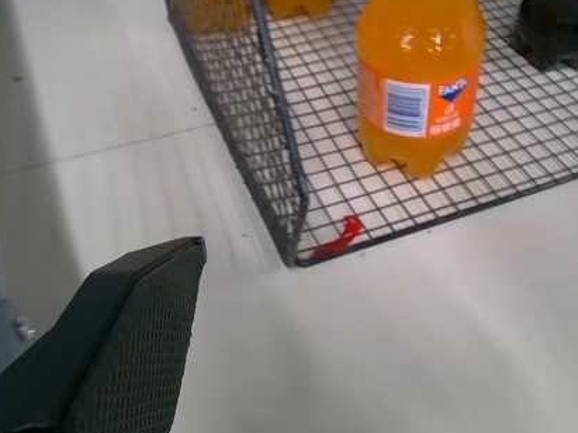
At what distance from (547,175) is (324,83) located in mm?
149

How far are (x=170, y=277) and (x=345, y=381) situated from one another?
148 millimetres

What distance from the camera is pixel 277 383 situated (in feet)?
0.732

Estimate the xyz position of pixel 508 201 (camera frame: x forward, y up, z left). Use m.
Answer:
(0.285, 0.008, -0.115)

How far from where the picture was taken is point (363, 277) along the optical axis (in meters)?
0.255

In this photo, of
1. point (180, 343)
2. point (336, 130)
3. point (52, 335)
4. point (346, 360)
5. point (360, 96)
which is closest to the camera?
point (52, 335)

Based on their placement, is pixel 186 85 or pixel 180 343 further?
pixel 186 85

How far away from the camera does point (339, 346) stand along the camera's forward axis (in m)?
0.232

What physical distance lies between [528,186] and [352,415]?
0.530ft

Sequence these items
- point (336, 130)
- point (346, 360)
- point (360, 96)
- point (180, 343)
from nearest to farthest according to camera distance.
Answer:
1. point (180, 343)
2. point (346, 360)
3. point (360, 96)
4. point (336, 130)

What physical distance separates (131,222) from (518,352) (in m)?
0.191

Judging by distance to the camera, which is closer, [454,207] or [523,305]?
[523,305]

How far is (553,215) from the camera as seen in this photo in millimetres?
276

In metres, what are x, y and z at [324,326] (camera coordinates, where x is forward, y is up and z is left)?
(0.239, -0.047, -0.015)

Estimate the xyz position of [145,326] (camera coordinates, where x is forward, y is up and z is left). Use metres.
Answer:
(0.080, -0.015, 0.020)

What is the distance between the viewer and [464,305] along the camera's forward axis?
0.242 m

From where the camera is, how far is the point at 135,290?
0.078 m

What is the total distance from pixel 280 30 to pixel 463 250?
223mm

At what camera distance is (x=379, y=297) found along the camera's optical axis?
0.248 m

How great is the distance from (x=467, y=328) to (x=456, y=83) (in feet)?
0.364

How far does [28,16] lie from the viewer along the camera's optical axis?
0.429m

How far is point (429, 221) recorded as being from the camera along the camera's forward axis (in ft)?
0.907

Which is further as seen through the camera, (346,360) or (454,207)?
(454,207)
